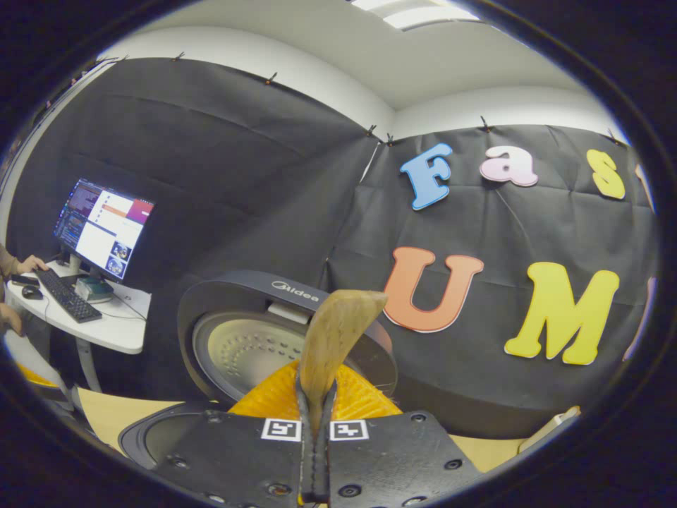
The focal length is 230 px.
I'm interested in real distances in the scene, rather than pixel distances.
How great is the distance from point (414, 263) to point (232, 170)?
944 millimetres

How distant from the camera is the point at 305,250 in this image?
3.375ft

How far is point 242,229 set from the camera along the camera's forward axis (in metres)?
0.940

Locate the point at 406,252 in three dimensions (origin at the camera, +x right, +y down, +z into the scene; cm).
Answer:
(26.7, -1.2, 88.4)

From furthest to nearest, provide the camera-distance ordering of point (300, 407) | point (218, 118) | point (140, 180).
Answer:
1. point (218, 118)
2. point (140, 180)
3. point (300, 407)

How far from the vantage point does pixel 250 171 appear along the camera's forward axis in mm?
986

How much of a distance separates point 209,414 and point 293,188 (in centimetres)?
105.8

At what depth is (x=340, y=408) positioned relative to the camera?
0.262 ft

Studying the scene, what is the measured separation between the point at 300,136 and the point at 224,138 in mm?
403

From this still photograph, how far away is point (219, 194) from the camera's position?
957 millimetres

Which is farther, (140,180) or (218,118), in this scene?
(218,118)

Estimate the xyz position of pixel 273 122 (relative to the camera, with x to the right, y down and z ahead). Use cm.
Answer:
(-32.2, -81.9, 103.3)

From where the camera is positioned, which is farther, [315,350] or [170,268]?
[170,268]

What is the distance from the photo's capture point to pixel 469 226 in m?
0.750

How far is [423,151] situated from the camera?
1065 millimetres

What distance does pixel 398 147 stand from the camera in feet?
4.006

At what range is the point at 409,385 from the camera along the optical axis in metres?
0.606

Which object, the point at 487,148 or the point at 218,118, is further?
the point at 218,118

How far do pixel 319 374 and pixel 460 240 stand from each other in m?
0.806

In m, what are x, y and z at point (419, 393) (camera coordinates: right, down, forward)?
(0.271, 0.481, 0.571)

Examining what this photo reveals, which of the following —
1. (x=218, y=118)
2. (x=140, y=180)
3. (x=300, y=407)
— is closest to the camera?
(x=300, y=407)

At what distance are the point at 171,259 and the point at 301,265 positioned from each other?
2.071 feet

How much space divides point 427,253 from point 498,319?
15.00 inches
